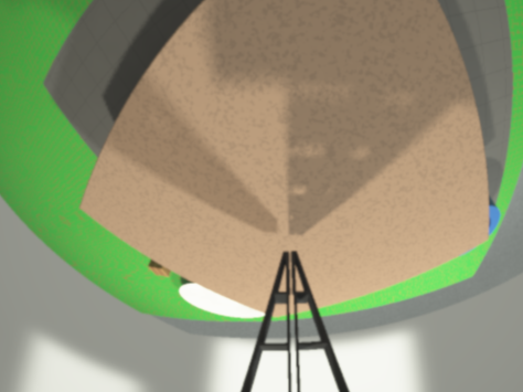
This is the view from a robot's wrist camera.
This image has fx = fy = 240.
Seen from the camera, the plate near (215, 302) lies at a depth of 49.6 centimetres.
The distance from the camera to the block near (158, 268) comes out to 35.8 centimetres.
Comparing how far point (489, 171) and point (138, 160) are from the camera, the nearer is point (138, 160).
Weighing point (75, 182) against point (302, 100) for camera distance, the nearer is point (302, 100).
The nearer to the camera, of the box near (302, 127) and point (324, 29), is point (324, 29).
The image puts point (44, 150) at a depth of 24.4 centimetres.
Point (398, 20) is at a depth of 5.5 centimetres.
